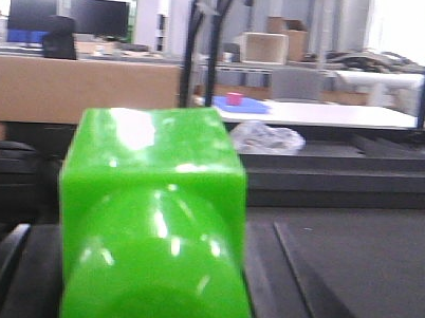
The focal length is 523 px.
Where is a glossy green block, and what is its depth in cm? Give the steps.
Location: (155, 198)
Opposite edges: (62, 247), (243, 247)
Size in pixels = 243 - 62 = 181 px
Physical size ~ 3.1 cm
Depth = focal length * physical size / size in pixels = 523 * 3.1 / 181 = 9.0 cm
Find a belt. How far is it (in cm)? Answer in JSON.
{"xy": [387, 293], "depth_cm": 77.9}
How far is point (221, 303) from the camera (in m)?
0.079
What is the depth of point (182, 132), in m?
0.105
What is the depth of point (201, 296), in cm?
7.8
